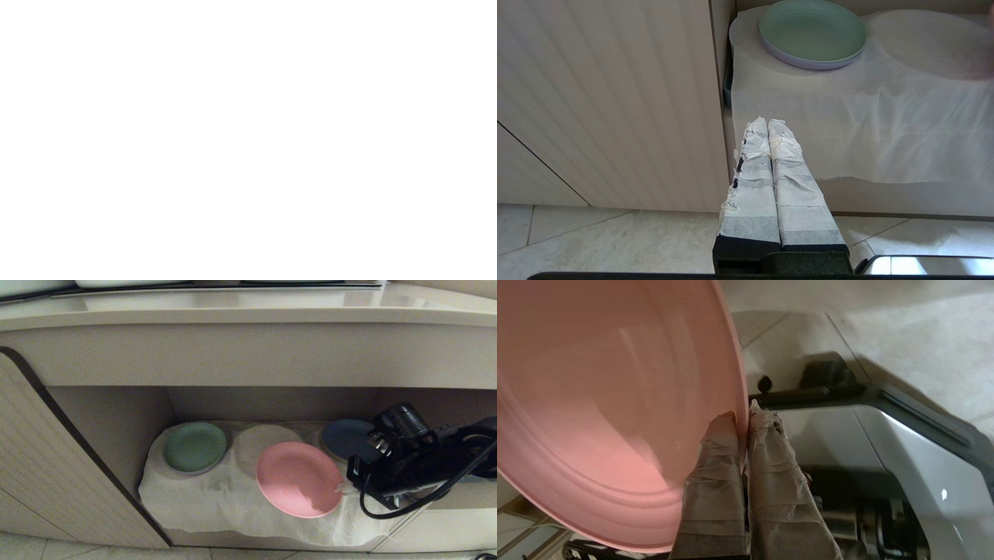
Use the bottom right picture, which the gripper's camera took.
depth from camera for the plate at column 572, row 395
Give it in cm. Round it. 20 cm.
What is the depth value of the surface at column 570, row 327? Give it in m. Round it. 0.18 m.
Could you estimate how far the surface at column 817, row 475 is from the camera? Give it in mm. 504 mm.
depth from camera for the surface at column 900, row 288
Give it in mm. 554 mm.
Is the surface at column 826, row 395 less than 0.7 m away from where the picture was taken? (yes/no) Yes.
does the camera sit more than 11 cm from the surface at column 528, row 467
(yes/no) Yes.
